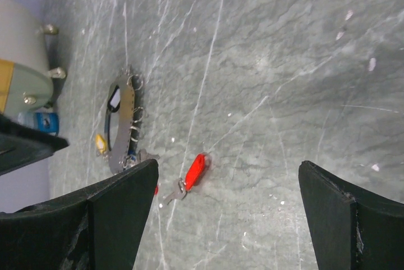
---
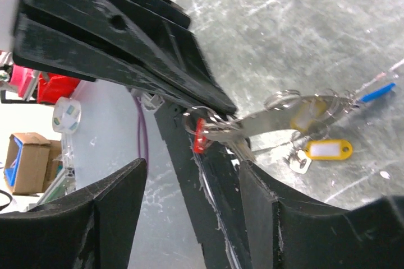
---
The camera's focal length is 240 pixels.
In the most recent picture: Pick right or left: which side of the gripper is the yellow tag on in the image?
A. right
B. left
A. right

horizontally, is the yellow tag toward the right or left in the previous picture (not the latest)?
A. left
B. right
A. left

